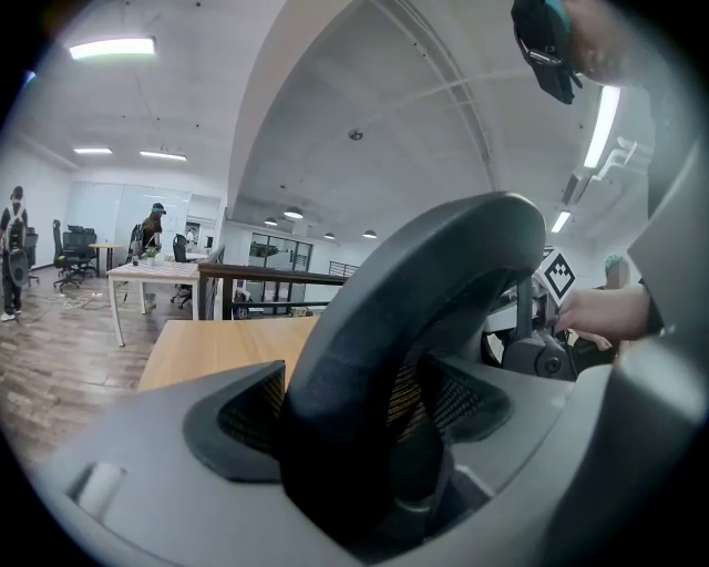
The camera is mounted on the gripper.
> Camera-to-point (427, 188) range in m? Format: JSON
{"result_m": 3.51}
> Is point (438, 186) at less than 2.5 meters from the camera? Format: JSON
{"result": false}
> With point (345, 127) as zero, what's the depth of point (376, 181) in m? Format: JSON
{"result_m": 1.47}
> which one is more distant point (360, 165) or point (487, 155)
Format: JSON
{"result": "point (360, 165)"}
